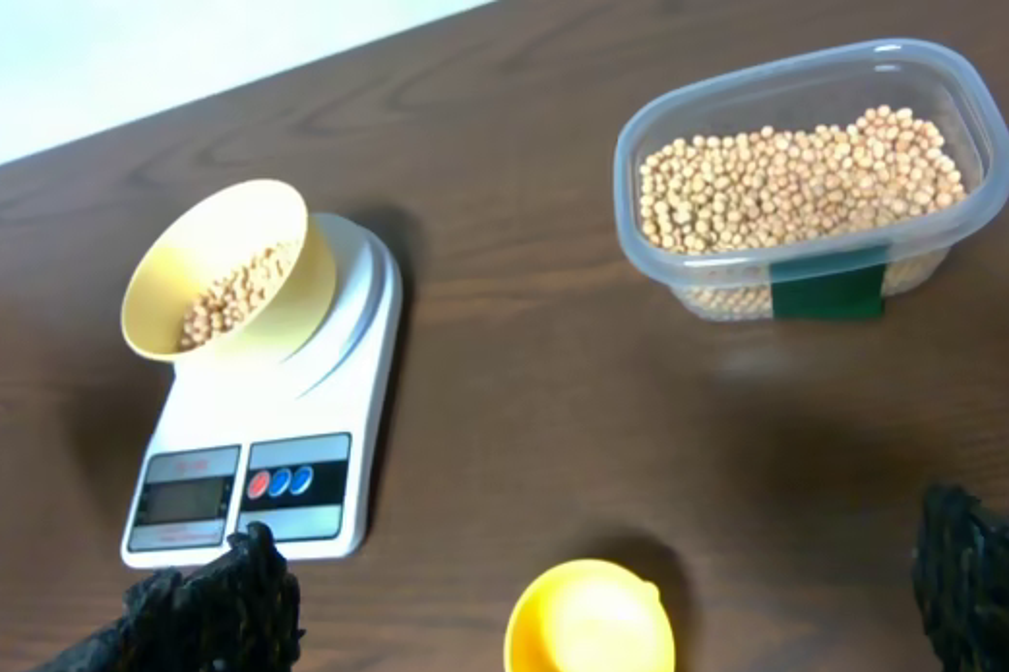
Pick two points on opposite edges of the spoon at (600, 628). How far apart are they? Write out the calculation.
Real size ≈ 6.4 cm
Opposite edges: (506, 628), (671, 628)
Size in pixels = 671 − 506 = 165 px
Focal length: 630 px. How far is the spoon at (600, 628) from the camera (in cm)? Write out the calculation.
Distance from the camera = focal length × real size ÷ size in pixels = 630 × 6.4 ÷ 165 = 24.4 cm
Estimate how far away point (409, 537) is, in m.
0.315
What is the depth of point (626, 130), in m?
0.305
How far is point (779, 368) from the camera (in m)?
0.301
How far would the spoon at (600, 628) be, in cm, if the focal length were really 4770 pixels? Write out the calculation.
Distance from the camera = focal length × real size ÷ size in pixels = 4770 × 6.4 ÷ 165 = 185.0 cm
